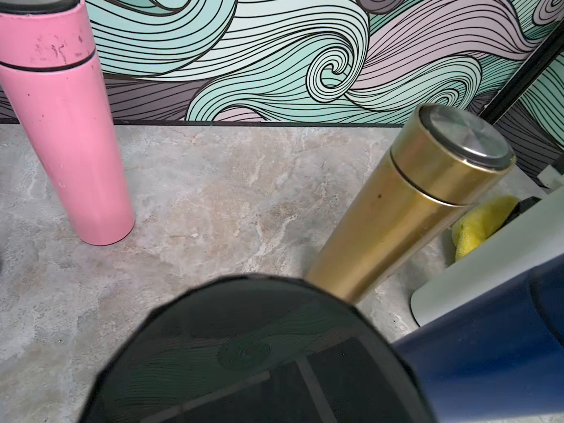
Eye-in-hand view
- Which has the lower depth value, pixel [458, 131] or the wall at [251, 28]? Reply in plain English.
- That's pixel [458, 131].
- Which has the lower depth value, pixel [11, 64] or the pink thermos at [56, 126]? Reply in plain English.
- That's pixel [11, 64].
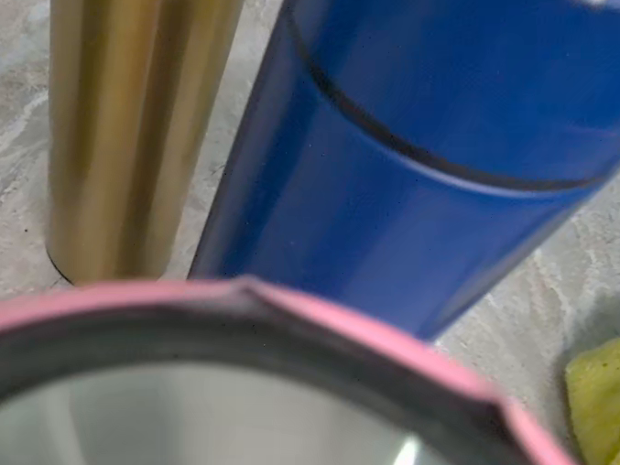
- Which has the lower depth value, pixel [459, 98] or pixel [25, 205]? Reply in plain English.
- That's pixel [459, 98].
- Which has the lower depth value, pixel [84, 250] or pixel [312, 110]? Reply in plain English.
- That's pixel [312, 110].
